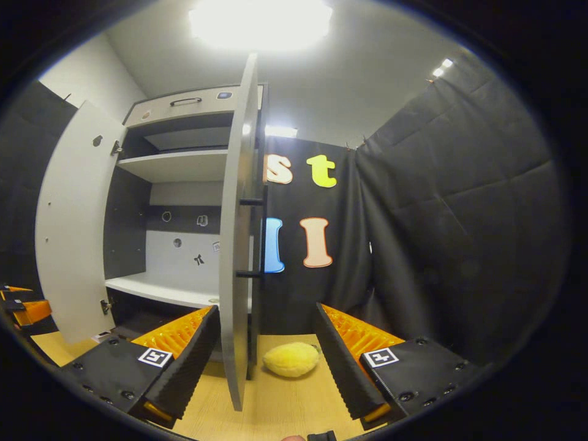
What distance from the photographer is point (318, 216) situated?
1079 mm

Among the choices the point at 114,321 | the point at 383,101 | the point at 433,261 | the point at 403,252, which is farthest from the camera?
the point at 383,101

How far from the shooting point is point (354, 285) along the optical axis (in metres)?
1.010

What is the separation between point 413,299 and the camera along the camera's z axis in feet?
2.263

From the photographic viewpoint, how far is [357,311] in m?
0.996

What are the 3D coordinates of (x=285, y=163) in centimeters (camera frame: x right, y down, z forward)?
(-4.5, -37.4, 109.9)

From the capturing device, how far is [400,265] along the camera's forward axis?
82.3cm

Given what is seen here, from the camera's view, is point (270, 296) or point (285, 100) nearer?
point (270, 296)

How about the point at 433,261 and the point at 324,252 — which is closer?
the point at 433,261

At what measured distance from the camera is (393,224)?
35.57 inches

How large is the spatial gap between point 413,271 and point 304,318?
64.7 centimetres

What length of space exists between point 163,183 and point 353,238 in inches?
39.84

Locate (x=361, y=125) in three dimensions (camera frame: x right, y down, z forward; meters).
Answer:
(0.750, -1.141, 1.793)

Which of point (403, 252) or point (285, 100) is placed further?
point (285, 100)

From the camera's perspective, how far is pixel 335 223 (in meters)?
1.102

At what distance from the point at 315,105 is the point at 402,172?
1.331 m

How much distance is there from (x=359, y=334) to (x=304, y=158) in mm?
1185

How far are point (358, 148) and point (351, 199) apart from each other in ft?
1.445

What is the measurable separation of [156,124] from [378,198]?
1104 millimetres

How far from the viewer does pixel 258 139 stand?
442mm

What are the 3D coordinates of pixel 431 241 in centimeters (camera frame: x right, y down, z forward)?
(56.3, 8.8, 65.2)

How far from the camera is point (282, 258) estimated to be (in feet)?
3.242

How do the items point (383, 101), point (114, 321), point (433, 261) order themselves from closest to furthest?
1. point (114, 321)
2. point (433, 261)
3. point (383, 101)
